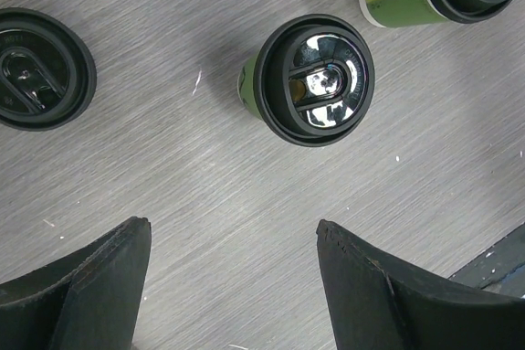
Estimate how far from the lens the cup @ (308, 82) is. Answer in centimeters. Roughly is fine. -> 23
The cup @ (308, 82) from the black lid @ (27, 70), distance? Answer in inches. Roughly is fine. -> 8
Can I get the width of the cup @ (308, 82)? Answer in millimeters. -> 84
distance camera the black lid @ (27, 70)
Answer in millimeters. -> 258
